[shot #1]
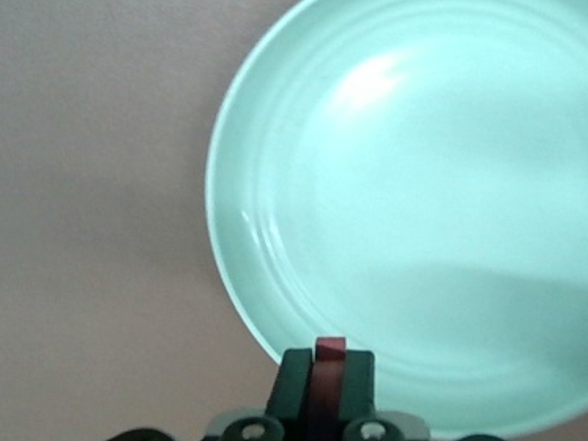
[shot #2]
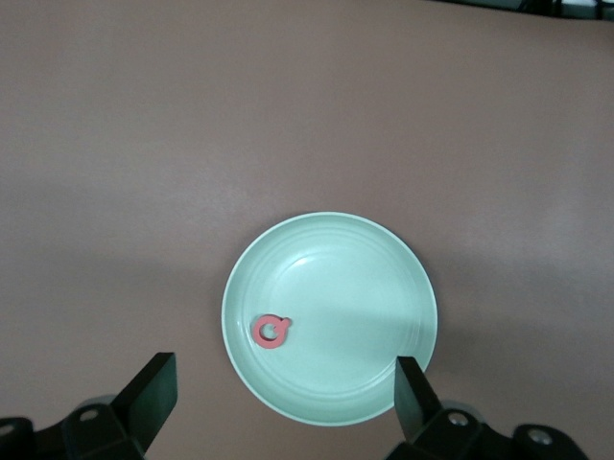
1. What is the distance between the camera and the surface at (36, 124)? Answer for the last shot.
39 centimetres from the camera.
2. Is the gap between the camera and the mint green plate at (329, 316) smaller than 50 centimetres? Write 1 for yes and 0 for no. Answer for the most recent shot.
1
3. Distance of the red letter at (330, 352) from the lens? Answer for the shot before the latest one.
16 centimetres, roughly.
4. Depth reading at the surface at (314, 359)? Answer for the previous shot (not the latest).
16 centimetres or so.
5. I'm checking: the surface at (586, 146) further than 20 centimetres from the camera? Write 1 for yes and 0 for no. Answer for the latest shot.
1
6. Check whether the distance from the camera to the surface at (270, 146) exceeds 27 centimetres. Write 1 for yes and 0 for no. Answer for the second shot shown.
1
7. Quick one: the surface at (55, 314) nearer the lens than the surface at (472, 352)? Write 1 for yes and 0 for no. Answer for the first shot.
0
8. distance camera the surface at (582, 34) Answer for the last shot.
Close to 35 centimetres.
